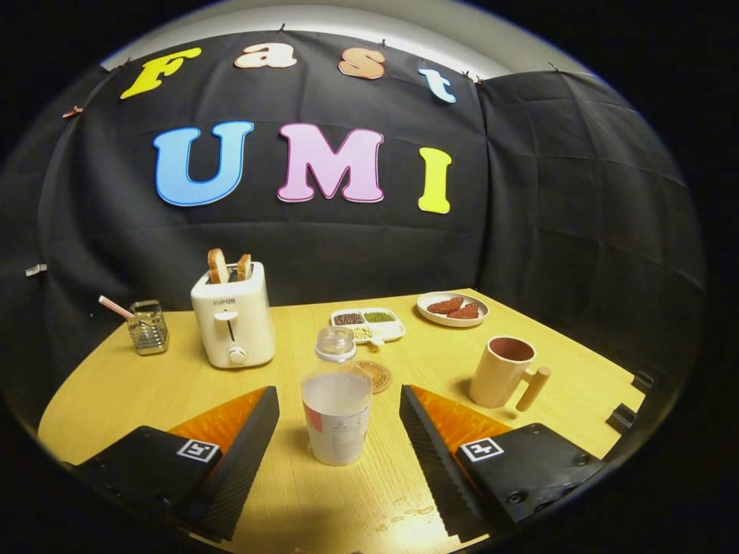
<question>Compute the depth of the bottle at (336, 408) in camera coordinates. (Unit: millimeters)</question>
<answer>169 millimeters</answer>
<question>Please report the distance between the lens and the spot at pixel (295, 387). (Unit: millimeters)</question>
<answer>341 millimeters</answer>
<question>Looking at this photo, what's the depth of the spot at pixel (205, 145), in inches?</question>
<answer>21.7 inches</answer>
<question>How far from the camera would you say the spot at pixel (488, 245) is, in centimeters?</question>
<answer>114.1 centimeters</answer>
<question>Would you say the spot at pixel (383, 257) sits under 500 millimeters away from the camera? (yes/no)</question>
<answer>no</answer>
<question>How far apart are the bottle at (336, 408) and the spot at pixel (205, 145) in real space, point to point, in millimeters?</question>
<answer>846 millimeters</answer>
